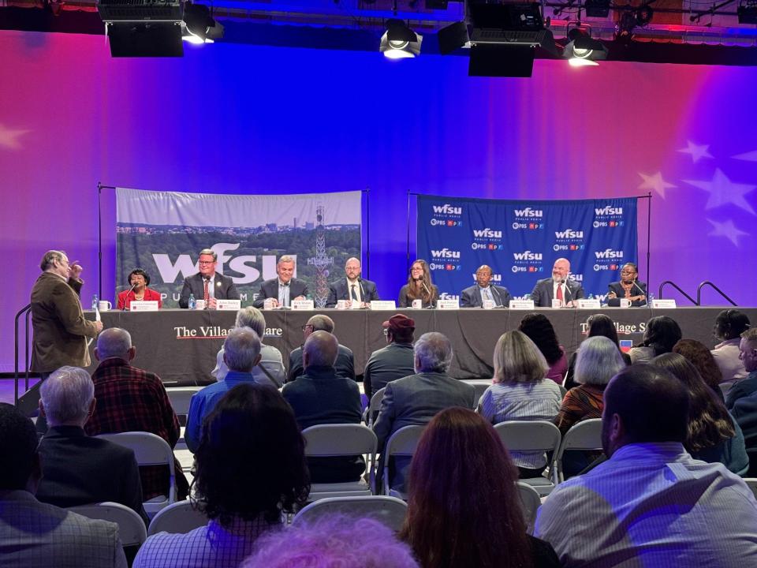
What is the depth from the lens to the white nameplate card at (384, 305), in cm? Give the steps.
Opposite edges: (369, 305), (395, 305)
Actual size across the line of sight ≈ 25.9 cm
Size in pixels = 395 − 369 = 26 px
Focal length ≈ 720 px
Distance = focal length × actual size / size in pixels = 720 × 25.9 / 26 = 717.2 cm
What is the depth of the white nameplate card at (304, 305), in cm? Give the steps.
Opposite edges: (290, 304), (314, 304)
Actual size across the line of sight ≈ 22.2 cm
Size in pixels = 314 − 290 = 24 px
Distance = focal length × actual size / size in pixels = 720 × 22.2 / 24 = 666.0 cm
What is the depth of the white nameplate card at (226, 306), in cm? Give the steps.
Opposite edges: (215, 304), (241, 305)
Actual size across the line of sight ≈ 23.6 cm
Size in pixels = √((241 − 215)² + (305 − 304)²) = 26 px
Distance = focal length × actual size / size in pixels = 720 × 23.6 / 26 = 653.5 cm
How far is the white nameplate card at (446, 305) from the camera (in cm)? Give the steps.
Opposite edges: (436, 304), (459, 304)
Actual size across the line of sight ≈ 22.8 cm
Size in pixels = 459 − 436 = 23 px
Distance = focal length × actual size / size in pixels = 720 × 22.8 / 23 = 713.7 cm
